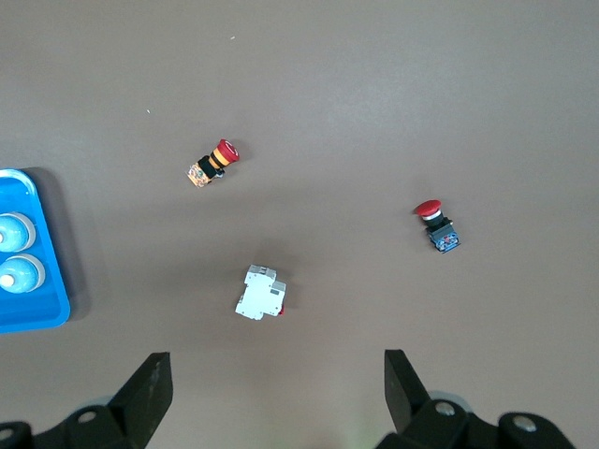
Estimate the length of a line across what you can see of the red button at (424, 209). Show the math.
Actual span ≈ 3.9 cm
Opposite edges: (415, 212), (441, 204)
Span in the image = sqrt((441 - 415)^2 + (212 - 204)^2) = 27 px
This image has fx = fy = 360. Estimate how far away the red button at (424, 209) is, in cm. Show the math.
Depth = focal length * actual span / span in the image = 360 * 3.9 / 27 = 52.0 cm
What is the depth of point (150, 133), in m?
0.55
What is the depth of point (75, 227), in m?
0.59
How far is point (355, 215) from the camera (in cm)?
57.4
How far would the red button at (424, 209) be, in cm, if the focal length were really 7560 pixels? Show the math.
Depth = focal length * actual span / span in the image = 7560 * 3.9 / 27 = 1092.0 cm
